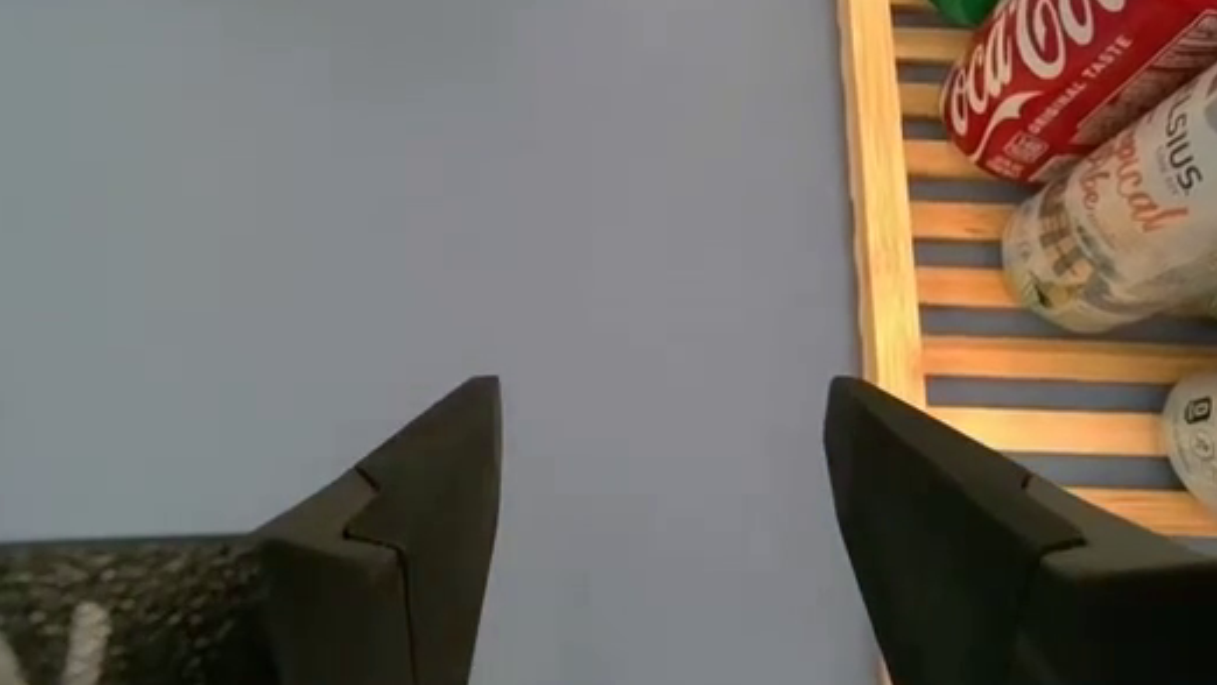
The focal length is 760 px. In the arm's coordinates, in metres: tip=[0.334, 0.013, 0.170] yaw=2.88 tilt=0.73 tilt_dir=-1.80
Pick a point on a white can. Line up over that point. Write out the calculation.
White can: pixel (1194, 208)
Where the gripper would land: (644, 510)
Error right in the image ≈ 0.143 m
Error up in the image ≈ 0.068 m
Image right, in the arm's axes = (cos(yaw), sin(yaw)) = (cos(2.88), sin(2.88)) = (-0.966, 0.259)
Image up, in the arm's axes = (-sin(yaw), cos(yaw)) = (-0.259, -0.966)
Move = error right * image right + error up * image up = 0.143 * (-0.966, 0.259) + 0.068 * (-0.259, -0.966) = (-0.156, -0.029) m
New position = tip + move = (0.334, 0.013) + (-0.156, -0.029) = (0.178, -0.016) m
Distance to move = sqrt((-0.156)^2 + (-0.029)^2) = 0.159 m
Lined up to begin with (within 0.02 m)? 0.159 >= 0.02, so no
